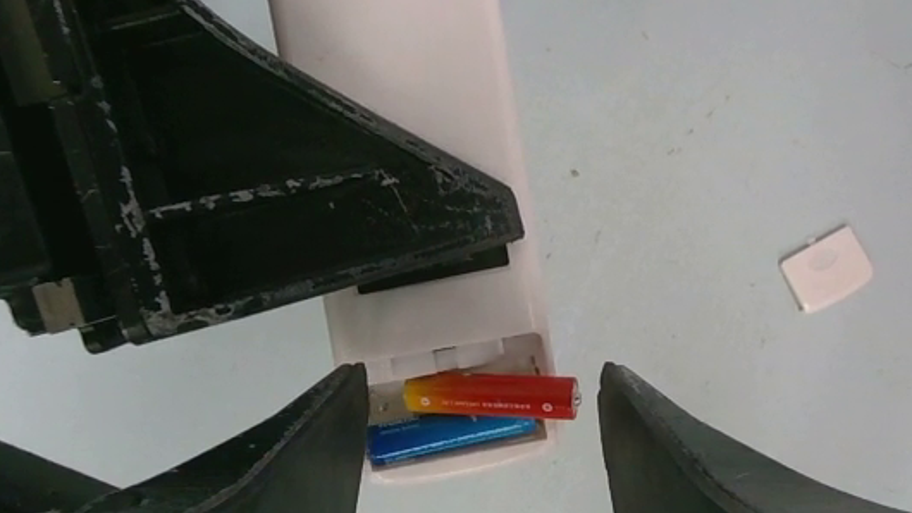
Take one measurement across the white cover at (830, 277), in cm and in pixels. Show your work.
Actual span ≈ 3.8 cm
Edge pixels: (811, 241), (842, 298)
Span in pixels = √((842 - 811)² + (298 - 241)²) = 65 px
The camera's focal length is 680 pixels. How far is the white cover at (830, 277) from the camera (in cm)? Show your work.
Depth = focal length · actual span / span in pixels = 680 · 3.8 / 65 = 39.8 cm
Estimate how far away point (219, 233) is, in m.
0.144
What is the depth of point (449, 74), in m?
0.158
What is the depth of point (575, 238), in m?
0.368
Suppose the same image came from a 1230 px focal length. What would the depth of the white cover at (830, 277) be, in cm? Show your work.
Depth = focal length · actual span / span in pixels = 1230 · 3.8 / 65 = 71.9 cm
